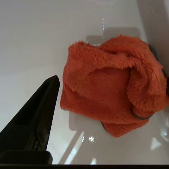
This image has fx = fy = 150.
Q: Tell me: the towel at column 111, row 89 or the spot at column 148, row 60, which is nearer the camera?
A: The spot at column 148, row 60
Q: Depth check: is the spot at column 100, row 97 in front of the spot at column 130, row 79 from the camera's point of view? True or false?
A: False
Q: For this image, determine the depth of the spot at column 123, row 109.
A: Approx. 15.9 cm
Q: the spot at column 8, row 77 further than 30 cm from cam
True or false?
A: False
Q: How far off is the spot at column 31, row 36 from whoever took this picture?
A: Approx. 22.9 cm
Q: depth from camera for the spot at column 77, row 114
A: Approx. 20.2 cm
